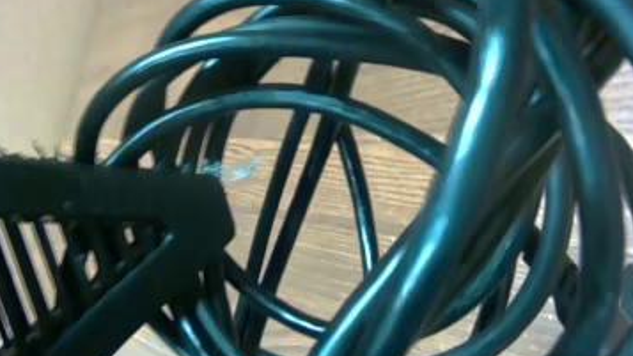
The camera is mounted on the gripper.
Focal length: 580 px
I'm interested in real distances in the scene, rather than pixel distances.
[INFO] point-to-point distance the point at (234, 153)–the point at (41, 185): 20.3 inches.
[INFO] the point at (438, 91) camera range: 18.1 inches.
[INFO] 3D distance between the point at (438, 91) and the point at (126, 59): 22.3 inches.
